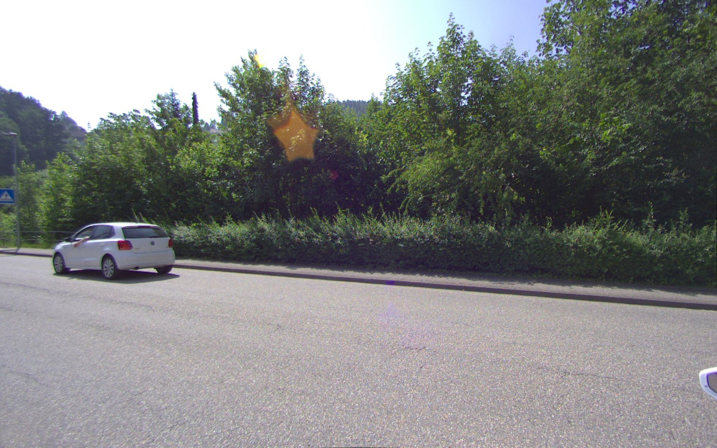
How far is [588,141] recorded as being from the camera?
10.1 m

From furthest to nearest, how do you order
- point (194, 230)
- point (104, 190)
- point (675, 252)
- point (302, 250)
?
point (104, 190), point (194, 230), point (302, 250), point (675, 252)

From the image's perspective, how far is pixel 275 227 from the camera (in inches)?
488

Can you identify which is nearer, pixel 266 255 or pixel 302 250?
pixel 302 250

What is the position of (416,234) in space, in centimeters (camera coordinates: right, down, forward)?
(152, 20, 1006)

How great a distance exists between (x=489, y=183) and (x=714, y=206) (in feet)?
17.3

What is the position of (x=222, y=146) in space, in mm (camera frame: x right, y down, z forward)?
(-6158, -3425, 16342)

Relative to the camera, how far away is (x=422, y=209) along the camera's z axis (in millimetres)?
12892

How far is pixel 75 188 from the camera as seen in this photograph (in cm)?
1936

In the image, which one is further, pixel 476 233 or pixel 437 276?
pixel 476 233

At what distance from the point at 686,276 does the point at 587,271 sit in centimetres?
179

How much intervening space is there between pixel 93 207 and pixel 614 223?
22645 millimetres

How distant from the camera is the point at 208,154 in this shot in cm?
1677

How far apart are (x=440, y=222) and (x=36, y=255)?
16.2 meters

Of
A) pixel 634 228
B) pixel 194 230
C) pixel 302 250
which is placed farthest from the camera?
pixel 194 230

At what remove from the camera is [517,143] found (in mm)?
9477

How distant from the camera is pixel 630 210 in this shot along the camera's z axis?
31.5 ft

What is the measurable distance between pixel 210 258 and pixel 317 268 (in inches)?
188

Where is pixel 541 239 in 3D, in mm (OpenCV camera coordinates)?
(4238, 284, 8639)

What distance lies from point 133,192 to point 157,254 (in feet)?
45.1

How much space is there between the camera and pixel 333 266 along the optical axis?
10.5 m

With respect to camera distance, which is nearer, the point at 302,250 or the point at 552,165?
the point at 552,165

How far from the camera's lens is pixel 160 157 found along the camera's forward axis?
18263 millimetres
